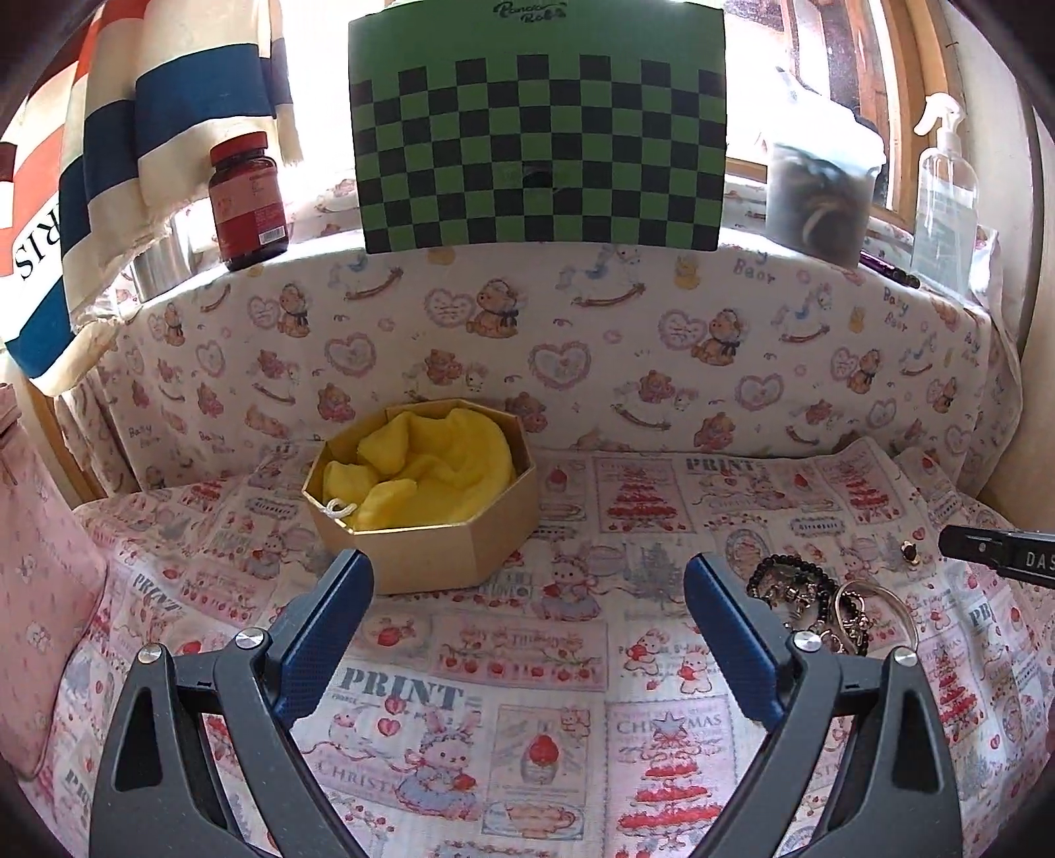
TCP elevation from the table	2.4 inches
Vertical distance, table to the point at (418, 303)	4.2 inches
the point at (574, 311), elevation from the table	3.9 inches
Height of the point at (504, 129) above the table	7.7 inches
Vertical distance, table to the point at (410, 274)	4.9 inches
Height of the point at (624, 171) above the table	7.0 inches
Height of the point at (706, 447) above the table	0.0 inches
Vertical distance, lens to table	6.5 inches
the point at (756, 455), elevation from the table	0.0 inches
